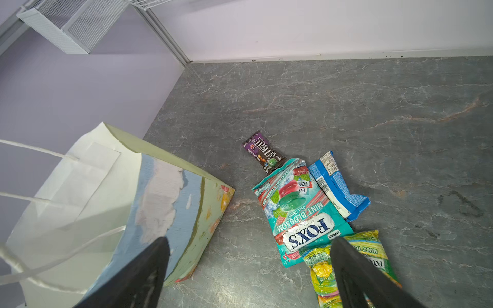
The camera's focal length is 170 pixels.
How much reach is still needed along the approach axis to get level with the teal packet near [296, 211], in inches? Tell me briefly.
About 7.3 in along the axis.
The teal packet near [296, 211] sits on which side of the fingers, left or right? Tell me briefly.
I'm going with right.
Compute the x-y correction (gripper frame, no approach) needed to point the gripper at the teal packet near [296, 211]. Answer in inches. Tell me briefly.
Go 3.6 in to the right and 6.2 in down.
